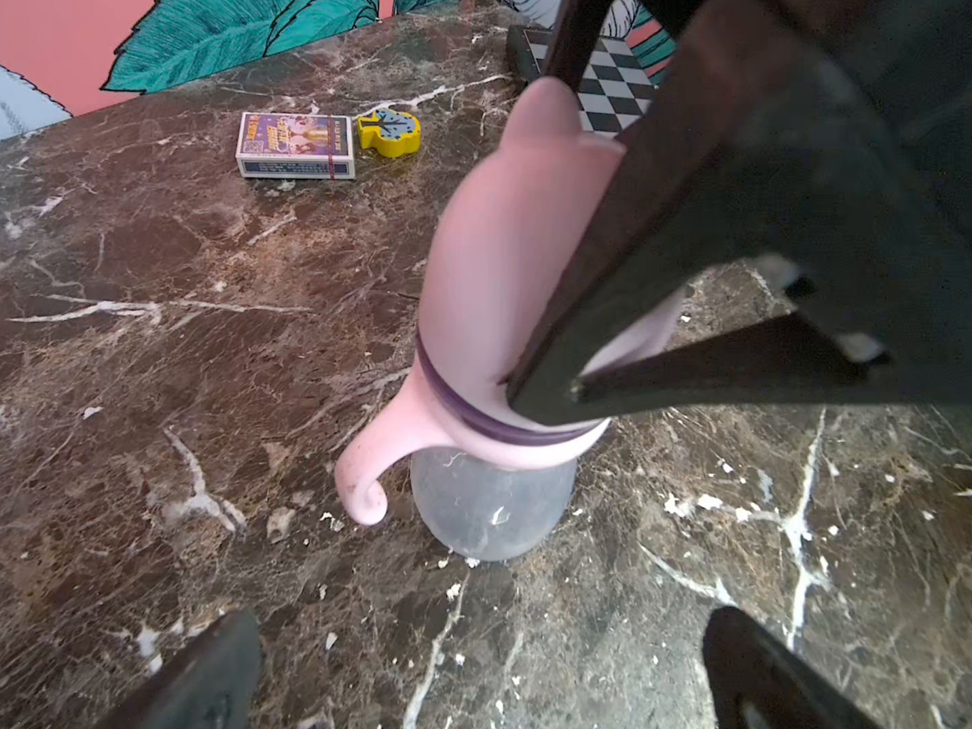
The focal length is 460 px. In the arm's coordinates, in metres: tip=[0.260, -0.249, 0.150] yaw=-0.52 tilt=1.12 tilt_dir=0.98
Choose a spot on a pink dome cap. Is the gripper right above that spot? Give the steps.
Pink dome cap: pixel (505, 257)
Spot straight below the gripper: (434, 685)
Error right in the image ≈ 0.002 m
Error up in the image ≈ 0.060 m
Image right, in the arm's axes = (cos(yaw), sin(yaw)) = (cos(-0.52), sin(-0.52)) = (0.868, -0.497)
Image up, in the arm's axes = (-sin(yaw), cos(yaw)) = (0.497, 0.868)
Move = error right × image right + error up × image up = 0.002 × (0.868, -0.497) + 0.060 × (0.497, 0.868) = (0.032, 0.051) m
Goal = tip + move = (0.260, -0.249) + (0.032, 0.051) = (0.292, -0.198) m
Length of the move = √(0.032² + 0.051²) = 0.060 m
Lined up (within 0.02 m)? 0.060 ≥ 0.02, so no
